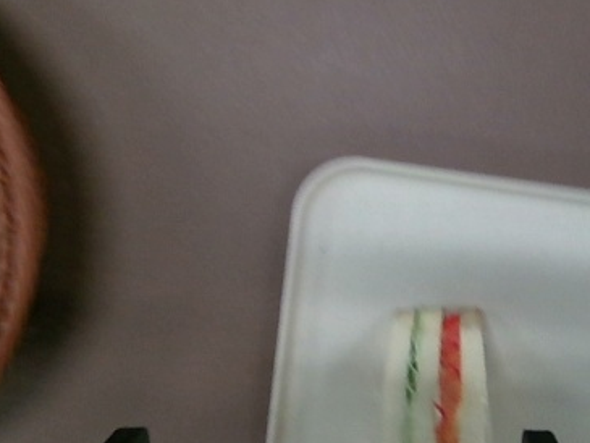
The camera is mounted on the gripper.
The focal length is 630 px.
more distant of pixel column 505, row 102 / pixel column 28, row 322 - pixel column 28, row 322
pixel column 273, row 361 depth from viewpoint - 360 millimeters
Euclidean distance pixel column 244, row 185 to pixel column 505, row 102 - 146 millimeters
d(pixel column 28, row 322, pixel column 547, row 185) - 307 millimeters
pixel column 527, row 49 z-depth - 308 millimeters
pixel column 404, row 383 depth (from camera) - 308 millimeters
